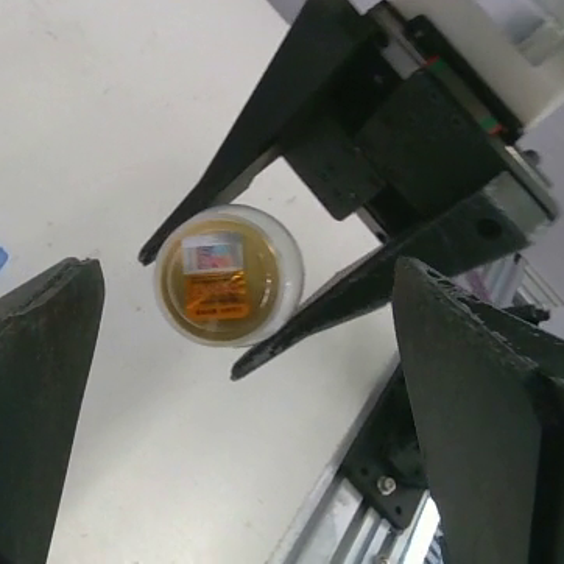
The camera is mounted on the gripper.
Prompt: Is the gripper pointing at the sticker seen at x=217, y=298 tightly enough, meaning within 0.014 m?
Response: No

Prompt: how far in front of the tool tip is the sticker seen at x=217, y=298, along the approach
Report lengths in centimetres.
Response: 1 cm

